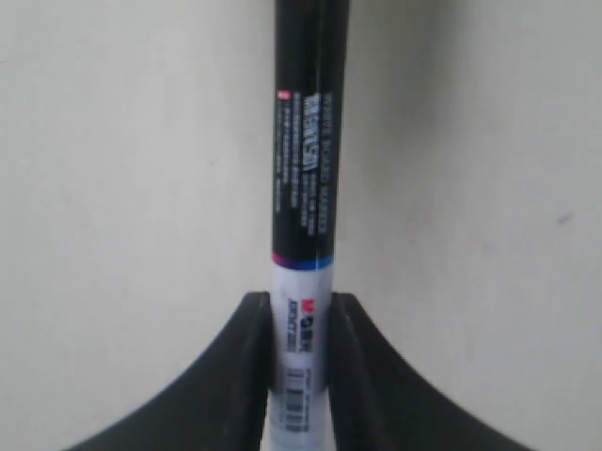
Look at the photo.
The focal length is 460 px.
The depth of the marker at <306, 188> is 8.9 centimetres.
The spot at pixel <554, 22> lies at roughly 10.7 centimetres from the camera.
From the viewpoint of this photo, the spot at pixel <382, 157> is 13.6 centimetres away.
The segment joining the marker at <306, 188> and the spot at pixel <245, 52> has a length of 7.5 centimetres.
